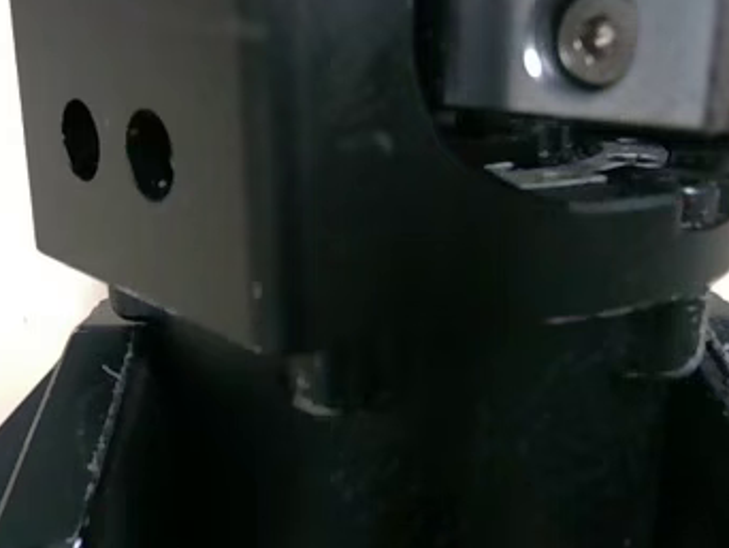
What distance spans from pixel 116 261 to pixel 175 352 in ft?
0.037

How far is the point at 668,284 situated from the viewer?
62 mm

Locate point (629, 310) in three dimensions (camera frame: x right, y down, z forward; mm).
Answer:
(19, 3, 61)

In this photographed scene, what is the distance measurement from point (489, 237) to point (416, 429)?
1.6 cm

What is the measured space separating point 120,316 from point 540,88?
0.043 metres

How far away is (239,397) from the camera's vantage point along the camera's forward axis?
0.067 metres

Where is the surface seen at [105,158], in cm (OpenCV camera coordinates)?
(-1.9, -0.9, 6.1)

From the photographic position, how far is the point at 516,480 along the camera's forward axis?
0.218ft

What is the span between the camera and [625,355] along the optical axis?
0.066 metres

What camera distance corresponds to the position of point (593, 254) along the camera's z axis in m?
0.059

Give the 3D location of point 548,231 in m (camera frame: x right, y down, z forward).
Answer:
(0.013, -0.003, 0.058)

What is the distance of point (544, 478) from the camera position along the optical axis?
0.067 meters

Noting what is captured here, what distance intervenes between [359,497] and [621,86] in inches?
1.43

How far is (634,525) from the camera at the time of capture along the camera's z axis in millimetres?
74

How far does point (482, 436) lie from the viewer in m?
0.064

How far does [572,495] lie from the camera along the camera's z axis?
6.8 cm

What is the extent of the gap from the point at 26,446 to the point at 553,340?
0.041 metres

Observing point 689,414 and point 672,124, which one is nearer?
point 672,124

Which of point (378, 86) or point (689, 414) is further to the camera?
point (689, 414)
